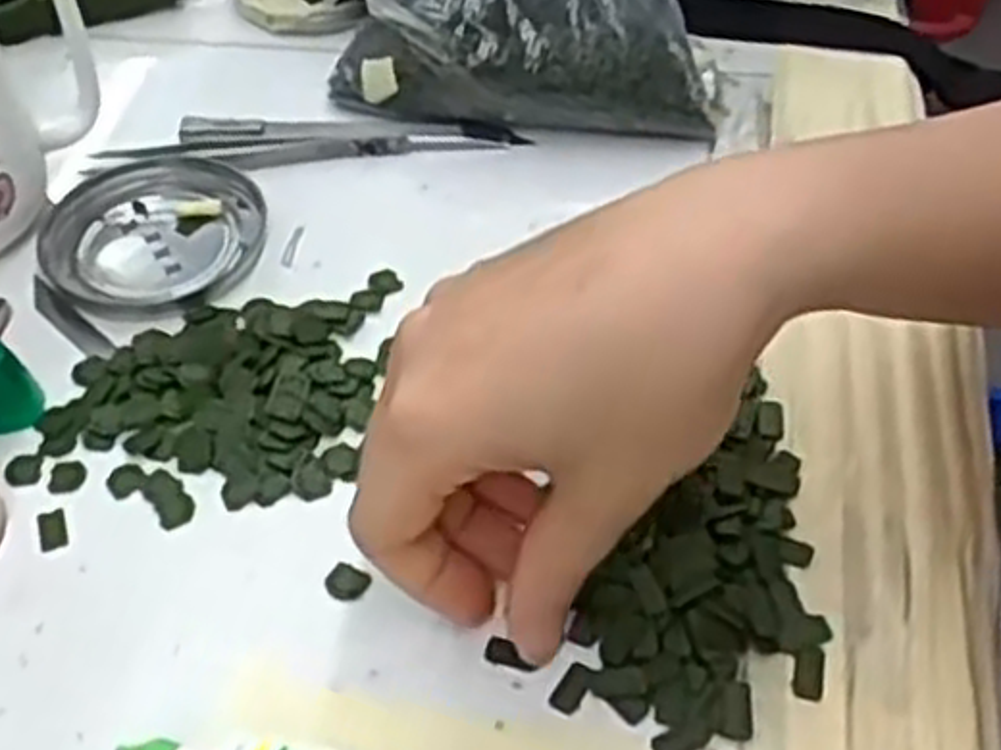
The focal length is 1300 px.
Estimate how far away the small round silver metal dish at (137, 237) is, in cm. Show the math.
Edge pixels: (36, 234), (266, 234)
Real span ≈ 8.3 cm
Apparent span = 266 - 36 = 230 px
Depth = focal length · real span / apparent span = 1300 · 8.3 / 230 = 46.9 cm
